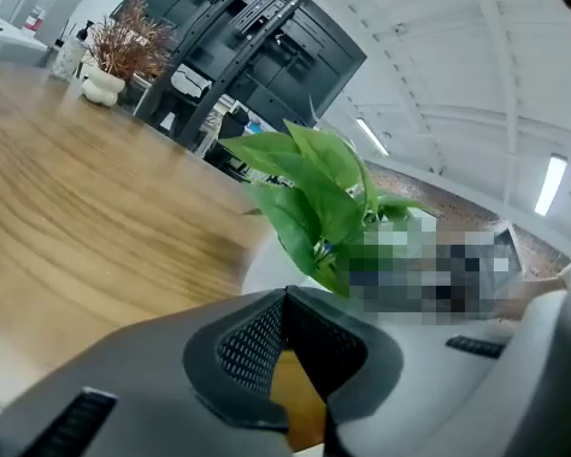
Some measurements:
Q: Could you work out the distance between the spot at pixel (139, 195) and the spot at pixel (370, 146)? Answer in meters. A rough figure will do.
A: 4.93 meters
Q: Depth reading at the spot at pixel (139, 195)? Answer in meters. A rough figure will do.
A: 0.19 meters
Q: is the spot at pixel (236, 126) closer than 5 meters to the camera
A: Yes
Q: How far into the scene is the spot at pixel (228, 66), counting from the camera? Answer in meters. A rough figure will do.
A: 0.50 meters
